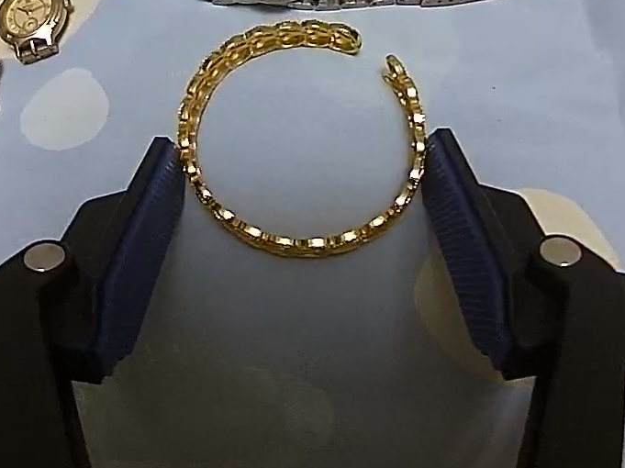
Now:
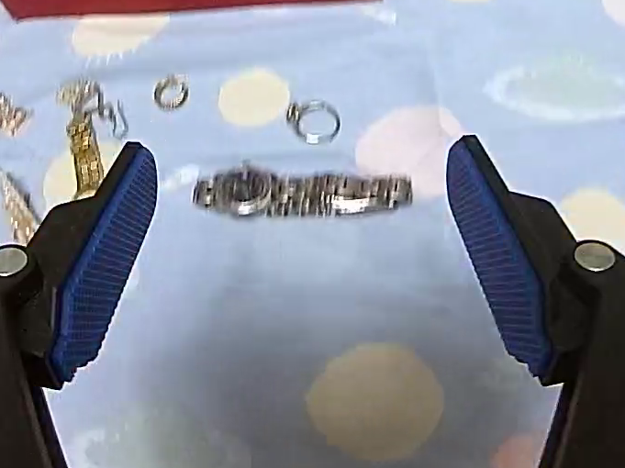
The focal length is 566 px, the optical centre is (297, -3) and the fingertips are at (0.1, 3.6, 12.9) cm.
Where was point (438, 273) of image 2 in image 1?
[573, 82]
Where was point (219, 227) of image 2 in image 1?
[239, 22]
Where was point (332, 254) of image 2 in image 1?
[419, 58]
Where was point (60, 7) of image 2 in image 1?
out of view
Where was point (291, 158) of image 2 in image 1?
out of view
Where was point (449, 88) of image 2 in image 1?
out of view
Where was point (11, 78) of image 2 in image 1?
out of view
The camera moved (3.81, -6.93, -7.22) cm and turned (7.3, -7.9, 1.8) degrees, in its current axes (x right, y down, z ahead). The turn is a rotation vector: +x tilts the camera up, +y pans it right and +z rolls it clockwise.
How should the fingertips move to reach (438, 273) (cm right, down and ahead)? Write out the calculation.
Same point in image 1: (573, 82)
Lens distortion: noticeable, but triangulation still works here
Corrected for the turn = (573, 82) rotated by (-7.3, 7.9, -1.8) degrees = (691, 157)
Shift in x = 691 - 438 = 253 px
Pixels from centre = 691 - 297 = 394 px
Depth = (focal length * move right - pixels from centre * move ahead) / shift = (566 * 3.81 - 394 * (-7.22)) / 253 = (2156.46 - (-2844.68)) / 253 = 5001.14 / 253 = 19.8 cm
Right of the camera ~ 5.5 cm
Down from the camera ~ 10.8 cm
From the fingertips = (right, down, depth) - fingertips = (5.5, 10.8, 19.8) - (0.1, 3.6, 12.9) = (5.4, 7.2, 6.9) cm
Between the fingers? no
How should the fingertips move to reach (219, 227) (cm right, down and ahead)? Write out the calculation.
Same point in image 1: (239, 22)
Lens distortion: too large to triangulate
Estimated depth ~ 22.1 cm
Right of the camera ~ -3.3 cm
Down from the camera ~ 9.6 cm
From the fingertips = (right, down, depth) - fingertips = (-3.3, 9.6, 22.1) - (0.1, 3.6, 12.9) = (-3.4, 6.0, 9.2) cm
Between the fingers? no
